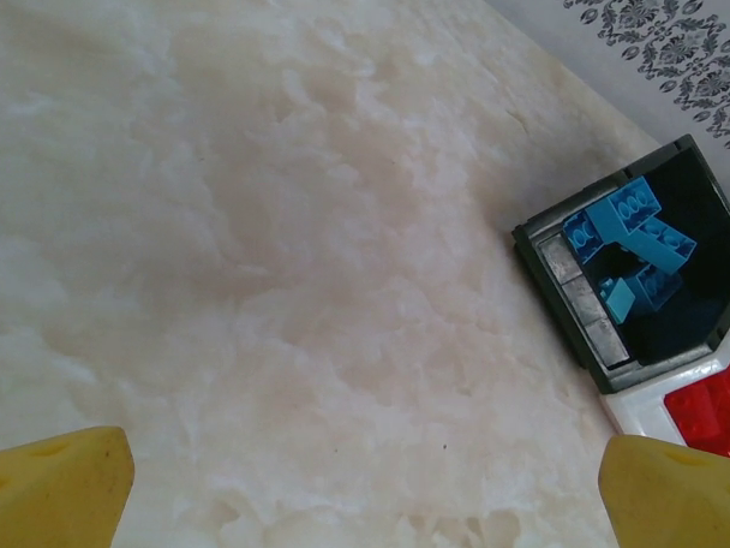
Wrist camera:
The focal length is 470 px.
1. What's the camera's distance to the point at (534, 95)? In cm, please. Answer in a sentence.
The camera is separated from the point at (534, 95) by 42.2 centimetres.
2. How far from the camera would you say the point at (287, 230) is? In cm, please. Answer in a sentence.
The z-distance from the camera to the point at (287, 230) is 25.0 centimetres.
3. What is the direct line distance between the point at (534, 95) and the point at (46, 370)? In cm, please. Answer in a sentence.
The distance from the point at (534, 95) to the point at (46, 370) is 41.5 centimetres.
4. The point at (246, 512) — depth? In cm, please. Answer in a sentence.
The camera sees the point at (246, 512) at a depth of 19.5 centimetres.
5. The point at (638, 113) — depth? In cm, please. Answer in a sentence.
In this image, the depth of the point at (638, 113) is roughly 50.4 centimetres.
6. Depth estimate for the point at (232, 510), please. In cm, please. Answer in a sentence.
Seen from the camera, the point at (232, 510) lies at a depth of 19.2 centimetres.
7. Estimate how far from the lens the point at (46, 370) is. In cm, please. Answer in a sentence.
The point at (46, 370) appears at a camera distance of 17.6 centimetres.
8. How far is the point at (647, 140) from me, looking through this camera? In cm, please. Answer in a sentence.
The camera sees the point at (647, 140) at a depth of 51.1 centimetres.
